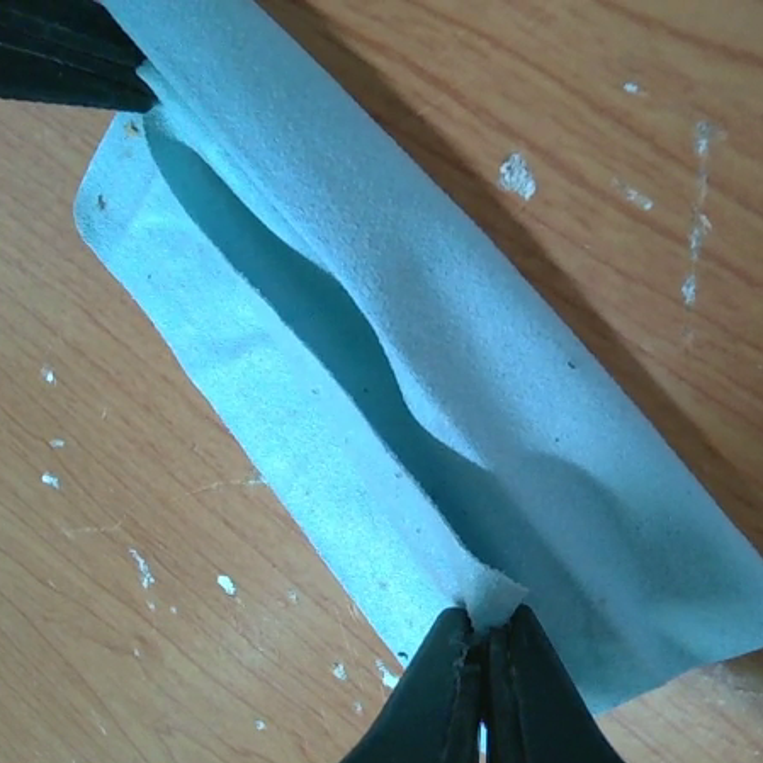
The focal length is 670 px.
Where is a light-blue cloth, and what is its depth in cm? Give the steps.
Pixel: (446, 440)
Edges: (161, 103), (647, 689)
Span in the image = √((647 − 161)² + (689 − 103)²) = 761 px
True span ≈ 12.1 cm
Depth = focal length × true span / span in the image = 670 × 12.1 / 761 = 10.7 cm
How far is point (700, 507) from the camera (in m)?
0.089
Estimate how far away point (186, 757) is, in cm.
16.1
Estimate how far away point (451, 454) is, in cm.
9.9
